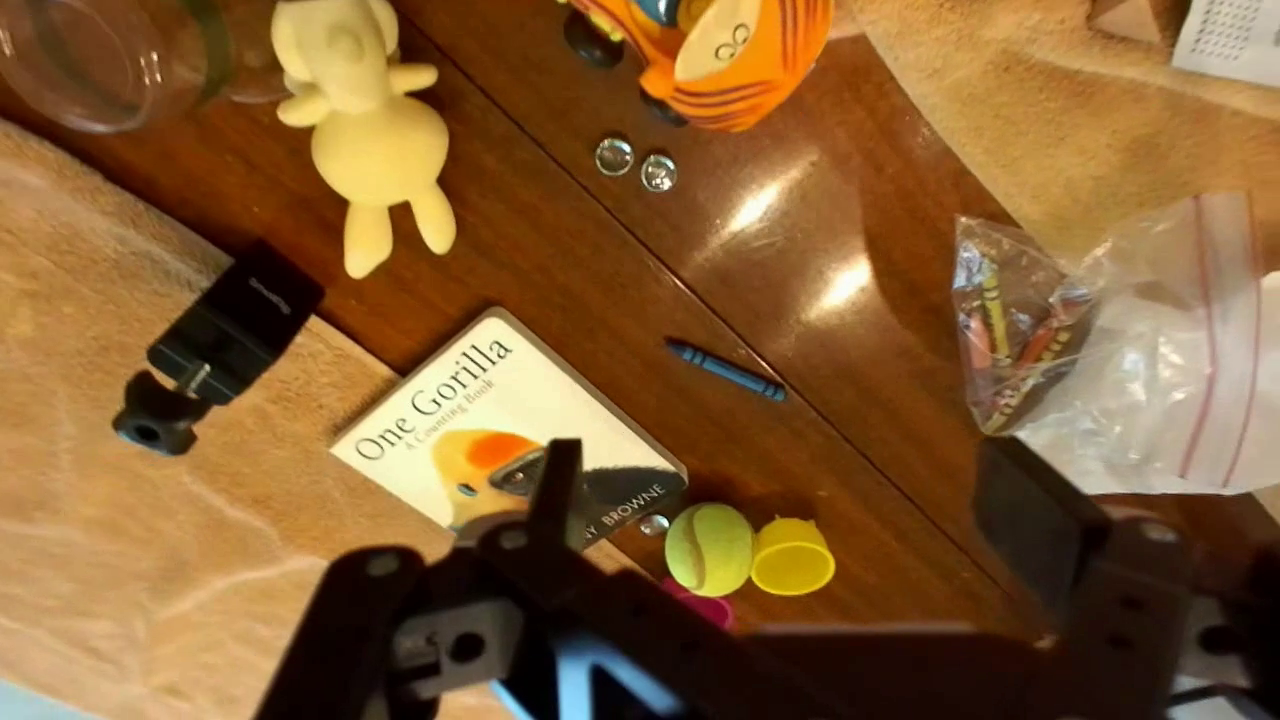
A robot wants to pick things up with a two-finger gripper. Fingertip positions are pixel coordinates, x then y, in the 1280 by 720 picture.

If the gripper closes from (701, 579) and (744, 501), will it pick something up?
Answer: Yes

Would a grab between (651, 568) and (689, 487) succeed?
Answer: No

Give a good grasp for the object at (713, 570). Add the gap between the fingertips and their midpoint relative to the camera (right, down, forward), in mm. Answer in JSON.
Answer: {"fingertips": [[656, 548], [765, 535]], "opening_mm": 75, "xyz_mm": [45, 121, 502]}

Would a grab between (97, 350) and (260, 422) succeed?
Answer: Yes

